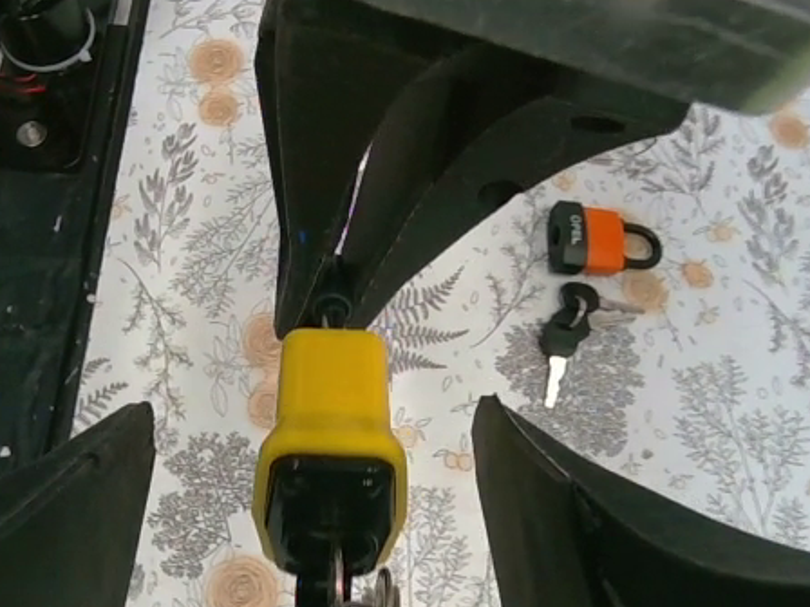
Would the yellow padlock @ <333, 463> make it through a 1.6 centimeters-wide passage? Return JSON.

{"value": false}

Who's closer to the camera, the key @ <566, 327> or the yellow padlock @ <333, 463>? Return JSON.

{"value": "yellow padlock"}

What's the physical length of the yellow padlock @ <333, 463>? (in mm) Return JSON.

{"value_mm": 48}

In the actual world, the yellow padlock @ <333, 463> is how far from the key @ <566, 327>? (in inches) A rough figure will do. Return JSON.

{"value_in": 13}

